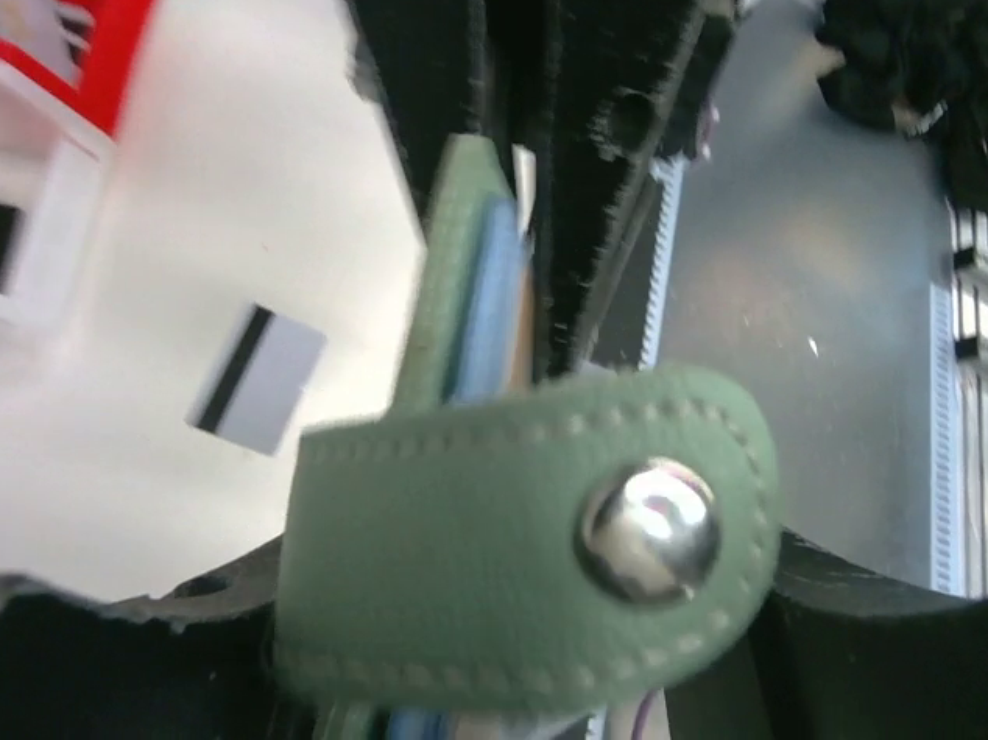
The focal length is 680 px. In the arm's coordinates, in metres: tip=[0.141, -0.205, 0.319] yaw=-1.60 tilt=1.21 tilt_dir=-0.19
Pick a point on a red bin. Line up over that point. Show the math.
Red bin: pixel (119, 56)
Going straight down, the gripper lands at: (354, 529)
Offset right in the picture ≈ -0.163 m
Offset up in the picture ≈ 0.264 m
Picture right, in the arm's axes = (cos(yaw), sin(yaw)) = (cos(-1.60), sin(-1.60)) = (-0.029, -1.000)
Picture up, in the arm's axes = (-sin(yaw), cos(yaw)) = (1.000, -0.029)
Move = offset right × picture right + offset up × picture up = -0.163 × (-0.029, -1.000) + 0.264 × (1.000, -0.029) = (0.269, 0.155) m
Target = tip + move = (0.141, -0.205) + (0.269, 0.155) = (0.410, -0.050) m
Length of the move = √(0.269² + 0.155²) = 0.310 m
Lined up before the move (within 0.02 m)? 0.310 ≥ 0.02, so no
